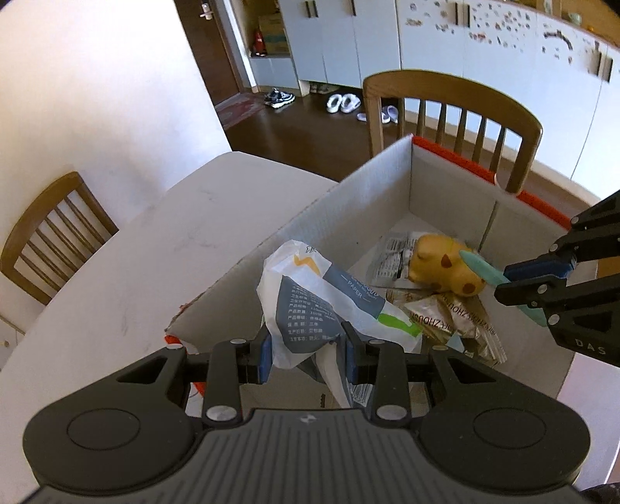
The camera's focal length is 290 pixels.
The surface at (x=322, y=365) is how far from the camera, in cm?
about 13.2 centimeters

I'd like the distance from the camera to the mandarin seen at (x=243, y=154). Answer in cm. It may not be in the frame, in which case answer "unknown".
unknown

Which one is less deep in the scene, the yellow spotted toy or the surface at (x=239, y=27)? It may not be in the frame, in which case answer "unknown".
the yellow spotted toy

What's the camera's distance to the white table seen at (x=147, y=240), in cm? It may not be in the frame, in which case answer "unknown".
about 38.9 centimeters

